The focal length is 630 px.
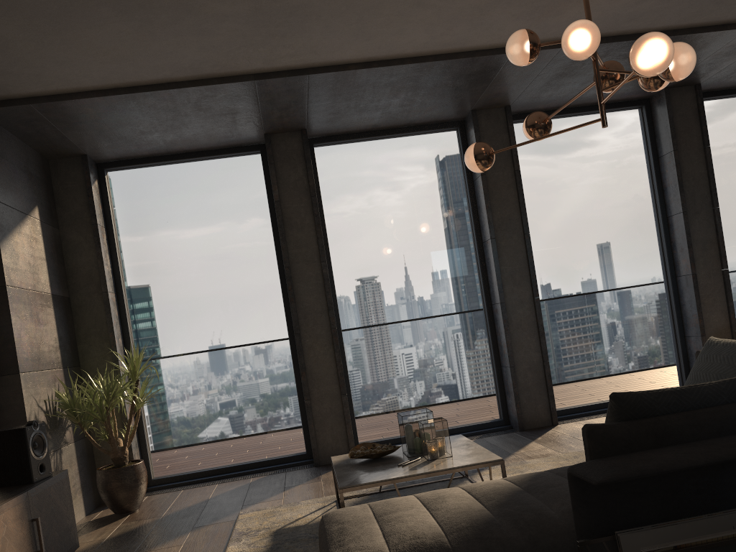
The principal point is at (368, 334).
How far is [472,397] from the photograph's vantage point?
20.1 feet

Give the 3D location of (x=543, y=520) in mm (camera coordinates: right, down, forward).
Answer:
(638, 675, 2306)

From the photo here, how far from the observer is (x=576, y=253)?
627 centimetres

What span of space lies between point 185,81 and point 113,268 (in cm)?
203

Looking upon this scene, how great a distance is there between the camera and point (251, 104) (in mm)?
4929

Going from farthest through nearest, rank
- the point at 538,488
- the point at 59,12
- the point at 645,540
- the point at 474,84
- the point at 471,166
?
1. the point at 474,84
2. the point at 471,166
3. the point at 59,12
4. the point at 538,488
5. the point at 645,540

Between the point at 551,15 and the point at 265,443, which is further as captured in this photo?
the point at 265,443

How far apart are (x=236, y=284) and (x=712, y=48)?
4.53 m

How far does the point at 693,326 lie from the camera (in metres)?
6.18

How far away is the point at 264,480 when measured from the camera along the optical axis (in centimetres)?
543

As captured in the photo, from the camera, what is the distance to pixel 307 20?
386 centimetres

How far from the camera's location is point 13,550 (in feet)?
10.4

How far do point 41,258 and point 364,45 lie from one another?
296 cm

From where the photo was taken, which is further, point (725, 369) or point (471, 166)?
point (471, 166)

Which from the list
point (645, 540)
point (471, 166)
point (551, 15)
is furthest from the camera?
point (551, 15)

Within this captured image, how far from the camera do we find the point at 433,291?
240 inches

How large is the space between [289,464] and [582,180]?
13.0 feet

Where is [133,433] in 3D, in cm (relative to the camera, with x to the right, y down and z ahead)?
(-187, 79, 507)

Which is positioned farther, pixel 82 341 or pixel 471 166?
pixel 82 341

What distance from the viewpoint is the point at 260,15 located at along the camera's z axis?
372 centimetres

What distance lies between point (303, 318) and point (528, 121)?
8.43ft

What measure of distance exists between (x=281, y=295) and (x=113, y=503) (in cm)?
229

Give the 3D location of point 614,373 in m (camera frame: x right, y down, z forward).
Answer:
(2.45, 0.39, 6.30)
